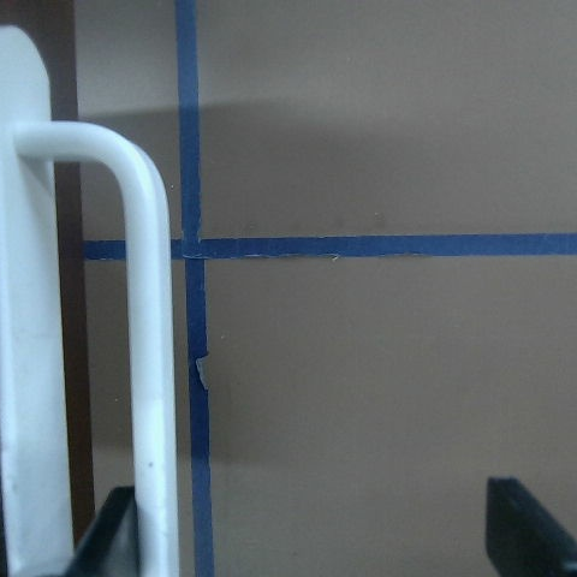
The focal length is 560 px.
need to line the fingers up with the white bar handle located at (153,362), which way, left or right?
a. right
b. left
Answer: b. left
